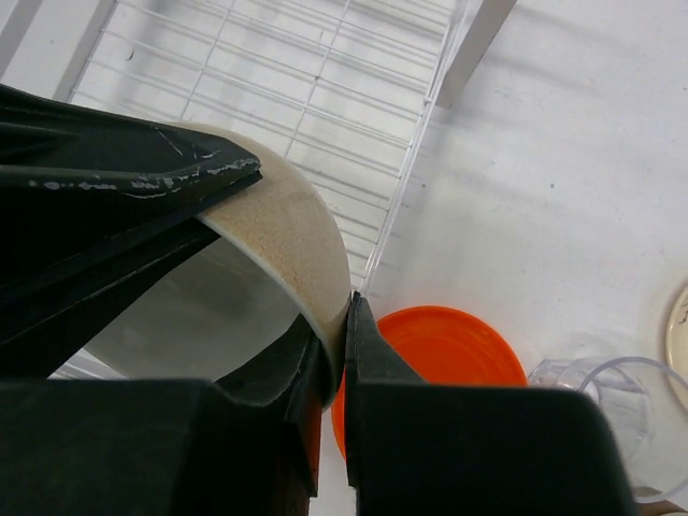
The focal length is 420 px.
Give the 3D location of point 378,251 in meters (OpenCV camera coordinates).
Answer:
(0.022, -0.004, 0.350)

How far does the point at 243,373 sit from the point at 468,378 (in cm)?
28.1

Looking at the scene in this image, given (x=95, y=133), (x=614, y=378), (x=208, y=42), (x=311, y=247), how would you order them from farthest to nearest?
1. (x=208, y=42)
2. (x=614, y=378)
3. (x=311, y=247)
4. (x=95, y=133)

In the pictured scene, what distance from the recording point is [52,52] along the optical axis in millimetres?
363

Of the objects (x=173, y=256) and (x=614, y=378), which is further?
(x=614, y=378)

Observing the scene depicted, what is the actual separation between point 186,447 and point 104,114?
81 millimetres

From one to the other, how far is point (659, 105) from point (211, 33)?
0.409 metres

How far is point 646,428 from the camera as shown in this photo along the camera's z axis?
0.337 metres

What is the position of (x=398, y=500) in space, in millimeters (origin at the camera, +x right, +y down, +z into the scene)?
(3, 17, 28)

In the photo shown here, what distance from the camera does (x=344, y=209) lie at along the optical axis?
35.4 centimetres

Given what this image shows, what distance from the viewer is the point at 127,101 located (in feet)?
1.181

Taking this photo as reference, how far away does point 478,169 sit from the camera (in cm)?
36.4

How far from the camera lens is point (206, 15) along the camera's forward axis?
0.374m

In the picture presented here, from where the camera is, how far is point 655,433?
1.105ft

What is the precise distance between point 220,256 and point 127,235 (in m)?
0.098

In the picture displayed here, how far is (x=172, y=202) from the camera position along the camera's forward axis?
0.257 ft

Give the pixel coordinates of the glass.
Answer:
(602,392)

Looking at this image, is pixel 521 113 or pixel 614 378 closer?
pixel 614 378
